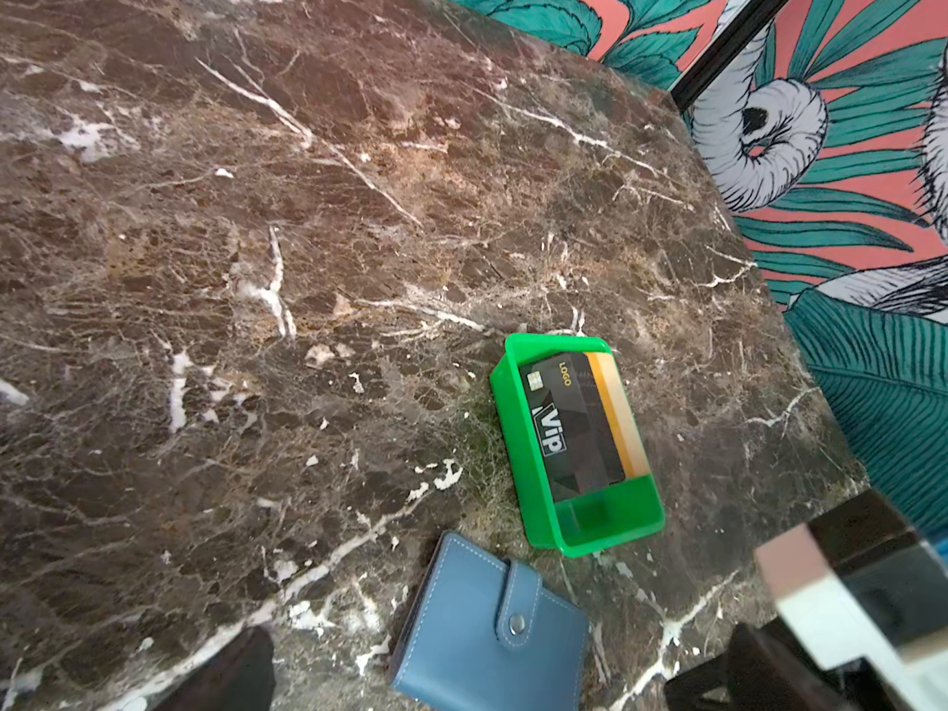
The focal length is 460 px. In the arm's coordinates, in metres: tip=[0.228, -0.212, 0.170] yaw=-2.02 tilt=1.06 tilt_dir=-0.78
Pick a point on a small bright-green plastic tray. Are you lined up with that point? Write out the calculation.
Small bright-green plastic tray: pixel (587, 524)
Where the gripper would land if lowered vertically: (314, 659)
Gap right in the picture ≈ 0.159 m
Gap up in the picture ≈ 0.072 m
Picture right, in the arm's axes = (cos(yaw), sin(yaw)) = (cos(-2.02), sin(-2.02)) = (-0.434, -0.901)
Picture up, in the arm's axes = (-sin(yaw), cos(yaw)) = (0.901, -0.434)
Move = gap right * picture right + gap up * picture up = 0.159 * (-0.434, -0.901) + 0.072 * (0.901, -0.434) = (-0.004, -0.175) m
Target = tip + move = (0.228, -0.212) + (-0.004, -0.175) = (0.224, -0.387) m
Distance to move = sqrt((-0.004)^2 + (-0.175)^2) = 0.175 m
Lined up (within 0.02 m)? 0.175 >= 0.02, so no
